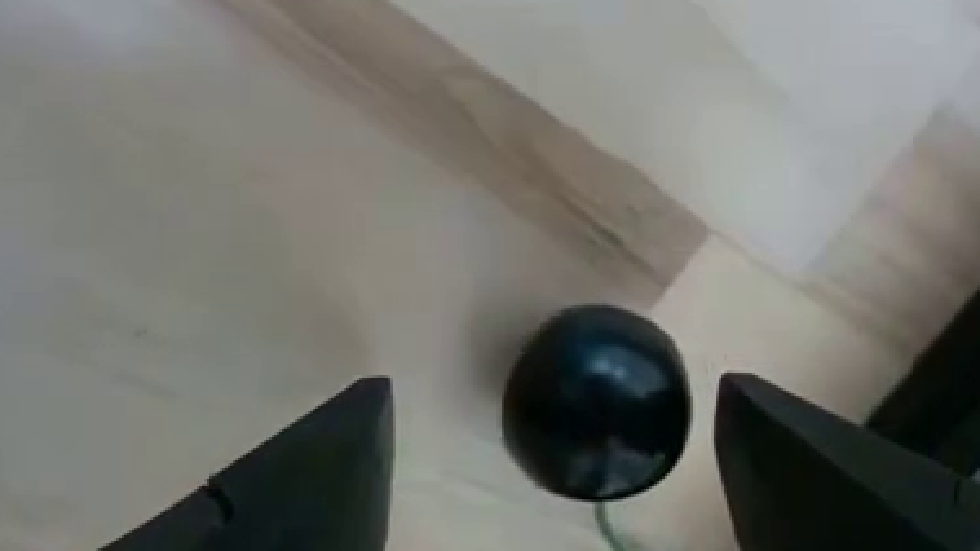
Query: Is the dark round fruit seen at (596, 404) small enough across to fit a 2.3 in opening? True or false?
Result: True
